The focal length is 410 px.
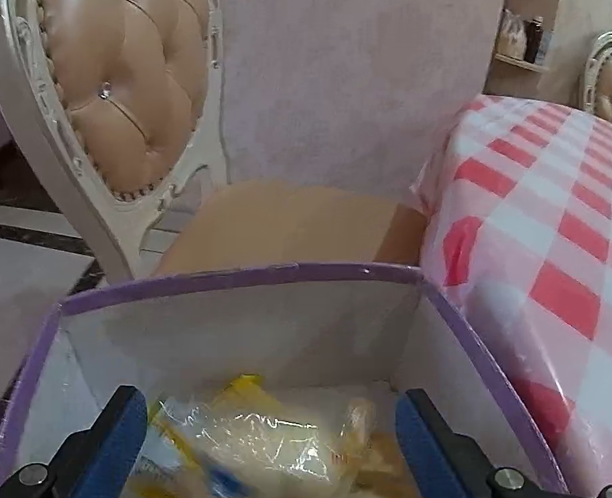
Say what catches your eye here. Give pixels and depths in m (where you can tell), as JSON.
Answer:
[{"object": "purple-rimmed box", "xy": [249, 278], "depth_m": 0.246}, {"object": "crinkly clear bun packet", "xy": [269, 457]}]

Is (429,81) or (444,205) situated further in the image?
(429,81)

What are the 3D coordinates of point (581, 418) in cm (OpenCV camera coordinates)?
(15.1, 8.6, 17.2)

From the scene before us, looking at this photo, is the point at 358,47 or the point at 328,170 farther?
the point at 328,170

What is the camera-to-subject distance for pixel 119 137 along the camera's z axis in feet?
1.568

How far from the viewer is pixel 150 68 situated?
0.500 meters

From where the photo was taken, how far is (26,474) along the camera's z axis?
5.7cm

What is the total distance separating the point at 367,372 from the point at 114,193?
39.3 cm

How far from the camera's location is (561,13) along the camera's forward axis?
43.84 inches

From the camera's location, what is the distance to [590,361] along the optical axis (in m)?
0.205

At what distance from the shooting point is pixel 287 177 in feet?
4.324

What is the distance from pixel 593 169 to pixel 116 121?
64.8 cm

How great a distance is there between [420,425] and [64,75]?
45.5 cm

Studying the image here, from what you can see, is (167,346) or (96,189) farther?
(96,189)

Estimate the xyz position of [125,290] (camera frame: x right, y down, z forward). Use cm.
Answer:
(-10.7, 2.4, 22.9)

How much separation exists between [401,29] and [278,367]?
101.5 cm

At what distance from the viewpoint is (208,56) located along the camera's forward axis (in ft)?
2.241

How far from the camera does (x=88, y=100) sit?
1.334 ft
